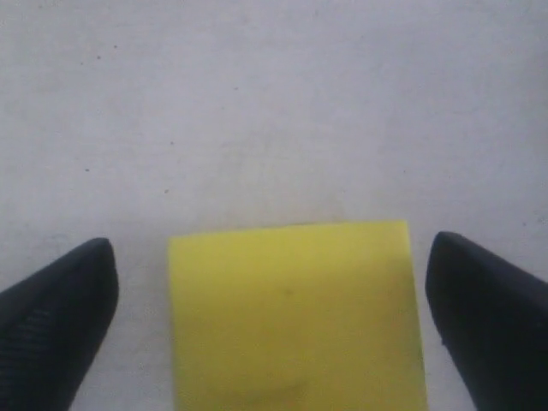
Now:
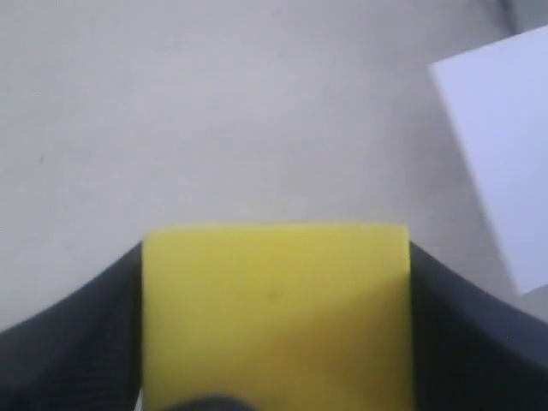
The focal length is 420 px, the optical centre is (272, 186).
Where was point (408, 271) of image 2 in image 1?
moved
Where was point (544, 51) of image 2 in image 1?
out of view
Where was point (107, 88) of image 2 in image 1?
out of view
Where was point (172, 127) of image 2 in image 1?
out of view
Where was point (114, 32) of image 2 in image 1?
out of view
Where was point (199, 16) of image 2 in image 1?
out of view
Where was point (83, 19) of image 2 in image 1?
out of view
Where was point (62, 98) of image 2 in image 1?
out of view
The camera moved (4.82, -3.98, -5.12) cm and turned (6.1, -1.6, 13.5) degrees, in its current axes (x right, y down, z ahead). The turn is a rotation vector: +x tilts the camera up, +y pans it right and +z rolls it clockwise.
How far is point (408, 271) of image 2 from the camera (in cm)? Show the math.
Match in image 1: it moved, so can't triangulate
Depth ≈ 10.5 cm
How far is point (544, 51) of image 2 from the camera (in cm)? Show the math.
Match in image 1: out of view, so can't triangulate
Depth ≈ 20.7 cm
